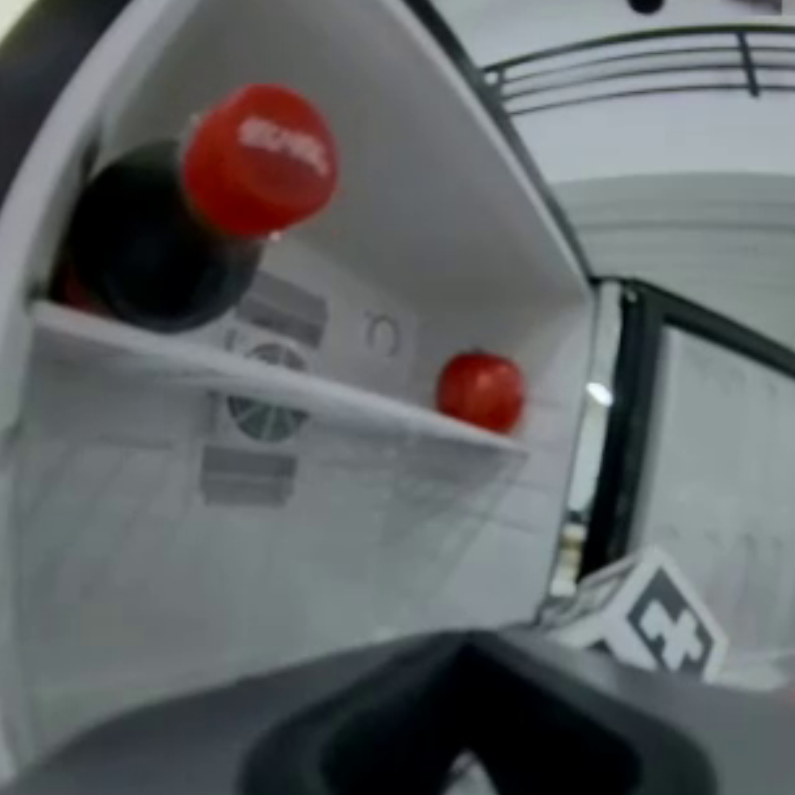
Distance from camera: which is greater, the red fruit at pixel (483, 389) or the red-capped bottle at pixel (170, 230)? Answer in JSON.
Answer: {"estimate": "red fruit"}
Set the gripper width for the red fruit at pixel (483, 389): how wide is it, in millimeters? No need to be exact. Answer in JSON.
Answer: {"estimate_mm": 72}
